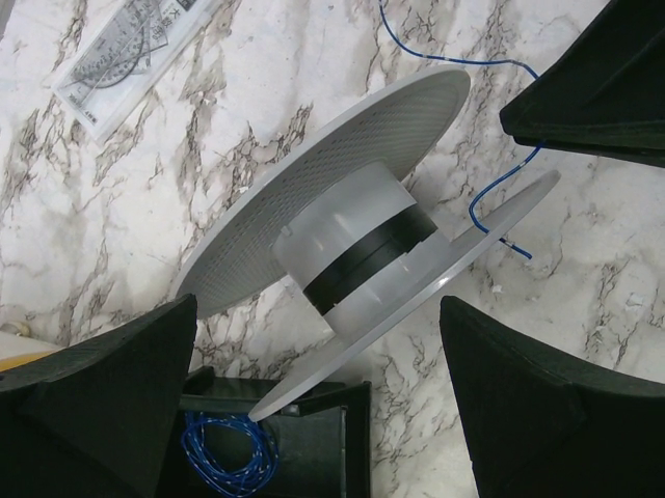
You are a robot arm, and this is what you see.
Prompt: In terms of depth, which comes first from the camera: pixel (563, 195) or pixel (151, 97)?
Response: Pixel (563, 195)

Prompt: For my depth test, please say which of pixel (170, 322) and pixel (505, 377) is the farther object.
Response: Pixel (170, 322)

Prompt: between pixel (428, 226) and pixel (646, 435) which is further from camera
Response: Pixel (428, 226)

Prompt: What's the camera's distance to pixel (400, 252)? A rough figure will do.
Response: Around 18 centimetres

